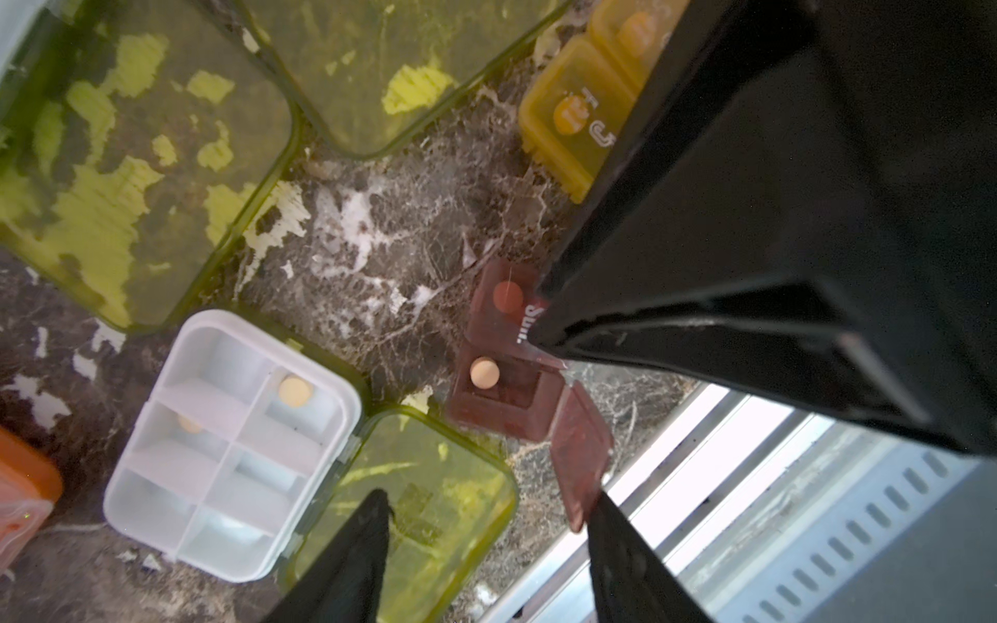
Would the horizontal pixel coordinate of the centre be larger than that of the white divided pillbox tray located at 209,494?
=> Yes
Suppose the image were accidentally flipped top-to-bottom. On which side of centre would the lime lid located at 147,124 then be, right or left?
=> Left
From the point of view of a person staring straight into this camera, is the lime lid toward their left or right?
=> Right
